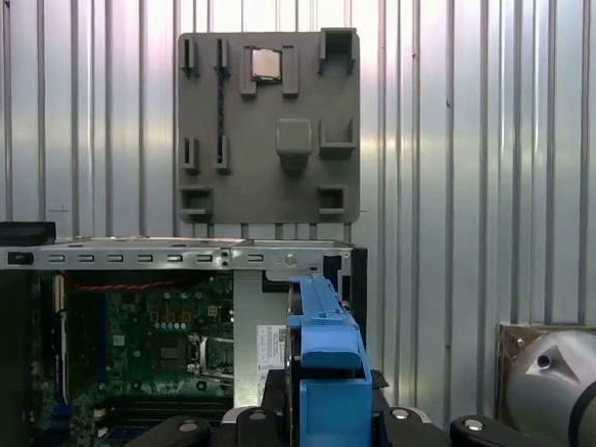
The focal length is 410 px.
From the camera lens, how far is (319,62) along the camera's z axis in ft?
1.504

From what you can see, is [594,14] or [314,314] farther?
[594,14]

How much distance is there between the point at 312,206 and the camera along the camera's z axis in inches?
18.38

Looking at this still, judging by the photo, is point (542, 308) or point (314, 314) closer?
point (314, 314)

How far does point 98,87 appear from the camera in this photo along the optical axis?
0.473 metres

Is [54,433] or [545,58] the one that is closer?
[54,433]

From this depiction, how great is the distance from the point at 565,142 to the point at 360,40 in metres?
0.269

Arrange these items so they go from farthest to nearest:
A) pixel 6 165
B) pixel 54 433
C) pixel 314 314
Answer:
1. pixel 6 165
2. pixel 54 433
3. pixel 314 314

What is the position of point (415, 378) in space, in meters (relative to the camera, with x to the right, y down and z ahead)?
(0.138, 0.183, 0.472)

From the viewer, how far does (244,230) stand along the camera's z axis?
18.76 inches

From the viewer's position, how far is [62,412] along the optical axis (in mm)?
448

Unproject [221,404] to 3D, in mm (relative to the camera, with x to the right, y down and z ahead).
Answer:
(-87, 205, 451)

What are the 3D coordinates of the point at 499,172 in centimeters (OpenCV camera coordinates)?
(23.5, -6.0, 47.4)

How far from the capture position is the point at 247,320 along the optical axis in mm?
314

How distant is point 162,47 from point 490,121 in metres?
0.393

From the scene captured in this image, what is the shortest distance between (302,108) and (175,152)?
15.7 cm

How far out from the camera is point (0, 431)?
40.6 centimetres

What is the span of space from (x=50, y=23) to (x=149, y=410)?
464 mm

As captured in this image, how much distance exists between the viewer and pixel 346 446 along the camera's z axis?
11.7 centimetres

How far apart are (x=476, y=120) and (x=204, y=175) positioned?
322mm

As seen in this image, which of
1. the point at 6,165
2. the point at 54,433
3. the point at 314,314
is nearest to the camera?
the point at 314,314

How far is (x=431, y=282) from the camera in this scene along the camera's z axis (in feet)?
1.548

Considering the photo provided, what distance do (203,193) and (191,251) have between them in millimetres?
165
